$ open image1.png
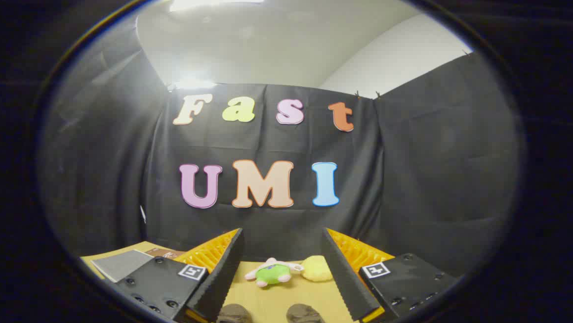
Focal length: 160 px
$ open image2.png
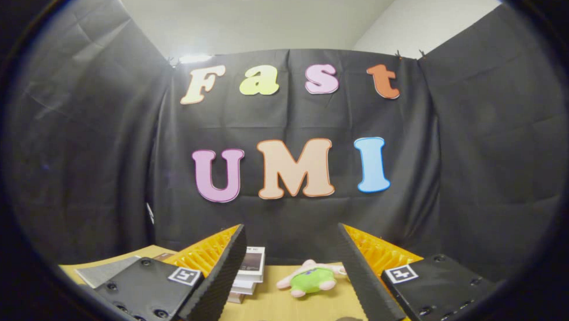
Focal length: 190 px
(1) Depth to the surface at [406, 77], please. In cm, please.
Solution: The distance from the camera to the surface at [406, 77] comes out to 94.9 cm.
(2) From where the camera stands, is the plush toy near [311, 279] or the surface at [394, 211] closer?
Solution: Looking at the plush toy near [311, 279] and the surface at [394, 211], what sits nearer the lens is the plush toy near [311, 279].
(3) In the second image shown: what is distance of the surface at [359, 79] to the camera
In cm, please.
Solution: The depth of the surface at [359, 79] is 99.8 cm.
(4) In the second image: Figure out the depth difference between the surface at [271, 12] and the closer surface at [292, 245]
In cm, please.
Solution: Along the optical axis, the surface at [271, 12] is offset behind the surface at [292, 245] by 46.9 cm.
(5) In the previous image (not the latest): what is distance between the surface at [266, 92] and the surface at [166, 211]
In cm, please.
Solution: The Euclidean distance from the surface at [266, 92] to the surface at [166, 211] measures 123.9 cm.
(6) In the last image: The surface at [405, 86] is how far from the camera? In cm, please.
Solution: Relative to the camera, the surface at [405, 86] sits at a depth of 94.7 cm.
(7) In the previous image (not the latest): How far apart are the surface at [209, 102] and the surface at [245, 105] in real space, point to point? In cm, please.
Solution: distance from the surface at [209, 102] to the surface at [245, 105] is roughly 29.7 cm
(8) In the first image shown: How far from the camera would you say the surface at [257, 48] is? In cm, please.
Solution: By my estimate, the surface at [257, 48] is 143.2 cm from the camera.
